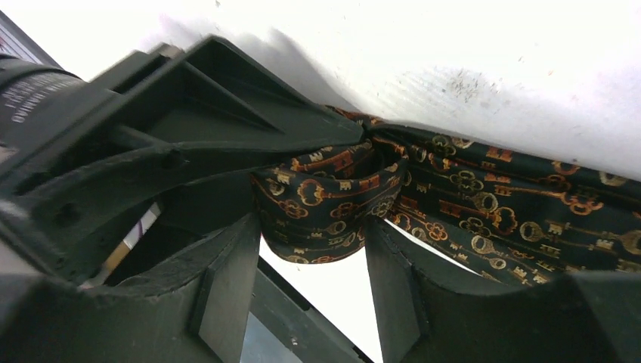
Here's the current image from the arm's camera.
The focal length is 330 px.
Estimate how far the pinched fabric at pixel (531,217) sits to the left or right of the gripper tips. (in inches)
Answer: Right: 3.2 in
